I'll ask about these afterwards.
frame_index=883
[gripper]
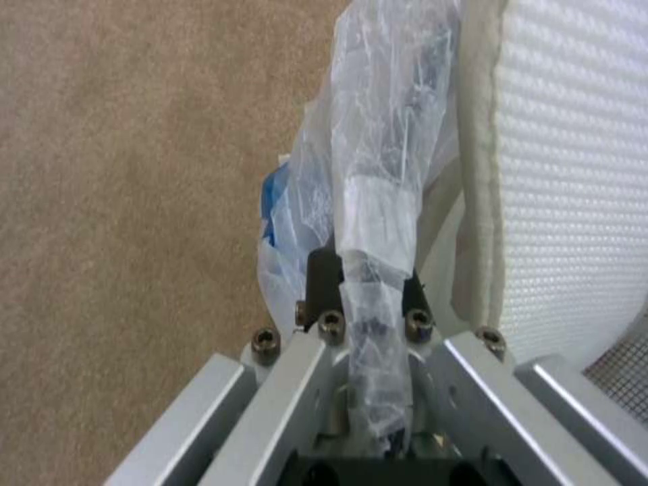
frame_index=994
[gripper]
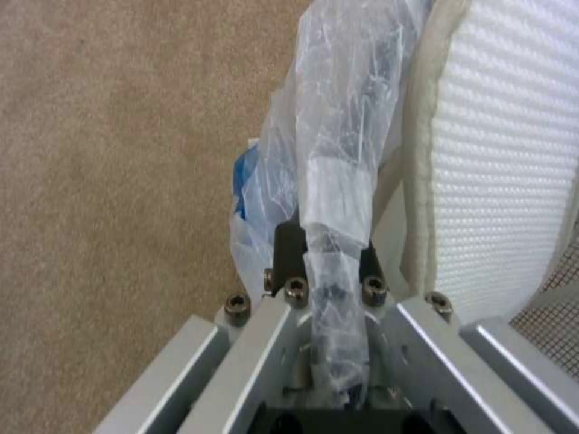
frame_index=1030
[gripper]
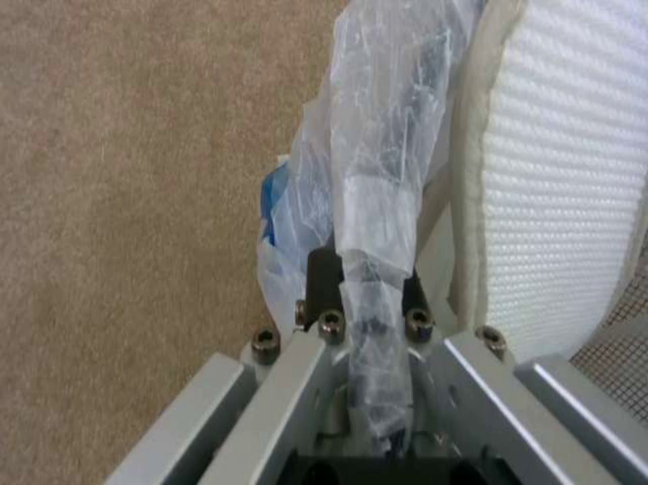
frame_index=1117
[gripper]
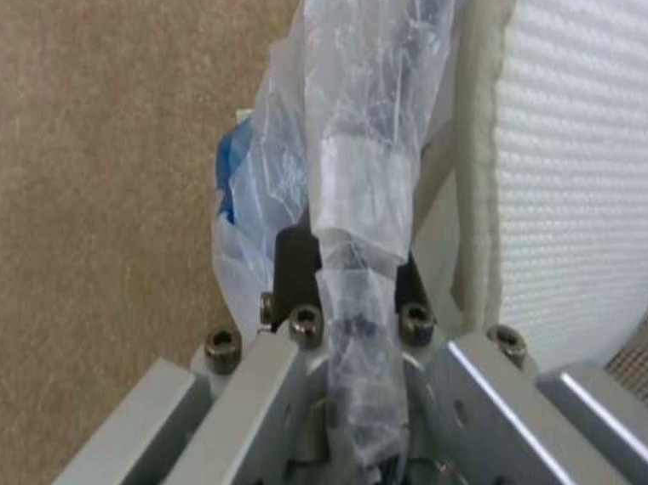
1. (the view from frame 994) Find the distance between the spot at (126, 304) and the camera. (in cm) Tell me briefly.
It's 34.4cm away.
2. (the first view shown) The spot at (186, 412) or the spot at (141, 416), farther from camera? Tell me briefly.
It would be the spot at (141, 416).
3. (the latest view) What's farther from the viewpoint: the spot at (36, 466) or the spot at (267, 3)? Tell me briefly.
That would be the spot at (267, 3).
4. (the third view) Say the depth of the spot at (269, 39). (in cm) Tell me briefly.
Depth: 46.2cm.
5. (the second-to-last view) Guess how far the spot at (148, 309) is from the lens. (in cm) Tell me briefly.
Roughly 34.3cm.
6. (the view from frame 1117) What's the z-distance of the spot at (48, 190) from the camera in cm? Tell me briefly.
The spot at (48, 190) sits about 33.7cm away.
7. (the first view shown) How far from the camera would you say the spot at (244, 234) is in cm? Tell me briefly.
Estimated at 41.6cm.
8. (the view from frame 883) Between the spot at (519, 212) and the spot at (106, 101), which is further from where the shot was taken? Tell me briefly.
That would be the spot at (106, 101).
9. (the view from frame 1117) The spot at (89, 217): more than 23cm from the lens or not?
yep
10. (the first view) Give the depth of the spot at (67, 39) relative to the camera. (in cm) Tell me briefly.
The camera is 43.8cm from the spot at (67, 39).
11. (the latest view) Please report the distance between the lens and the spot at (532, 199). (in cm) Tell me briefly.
It's about 13.4cm away.
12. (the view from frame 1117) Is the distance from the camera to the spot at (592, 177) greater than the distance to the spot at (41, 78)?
nope
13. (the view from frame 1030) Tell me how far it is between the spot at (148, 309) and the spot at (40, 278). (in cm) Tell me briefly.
They're about 10.8cm apart.
